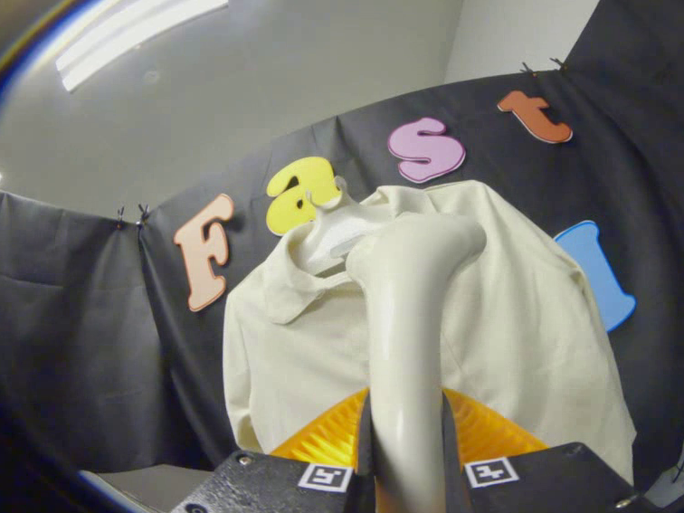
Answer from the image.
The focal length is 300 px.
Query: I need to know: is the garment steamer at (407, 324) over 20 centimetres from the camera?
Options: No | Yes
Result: No
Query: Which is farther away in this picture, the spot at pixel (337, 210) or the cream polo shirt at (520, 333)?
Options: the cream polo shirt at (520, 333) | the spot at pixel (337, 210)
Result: the spot at pixel (337, 210)
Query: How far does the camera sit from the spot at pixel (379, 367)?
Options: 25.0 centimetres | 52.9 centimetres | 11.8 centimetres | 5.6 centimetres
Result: 11.8 centimetres
